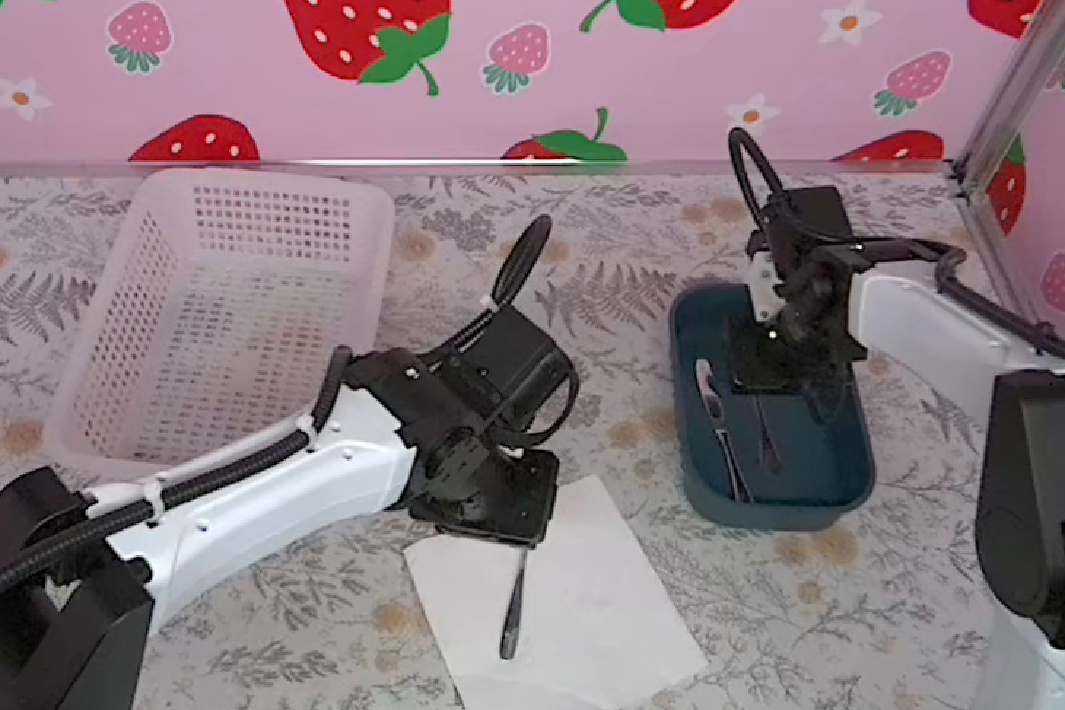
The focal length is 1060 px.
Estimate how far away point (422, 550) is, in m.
0.93
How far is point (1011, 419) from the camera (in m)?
0.54
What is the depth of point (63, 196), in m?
1.23
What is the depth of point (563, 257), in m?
1.17
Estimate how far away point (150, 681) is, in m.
0.87
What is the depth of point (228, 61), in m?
1.18
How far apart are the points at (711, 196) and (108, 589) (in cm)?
93.5
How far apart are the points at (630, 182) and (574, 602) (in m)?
0.52
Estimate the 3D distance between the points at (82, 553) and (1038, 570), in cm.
47.1
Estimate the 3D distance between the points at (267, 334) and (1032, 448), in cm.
71.8
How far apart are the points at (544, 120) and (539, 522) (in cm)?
60.2
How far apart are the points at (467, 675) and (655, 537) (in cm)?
21.3
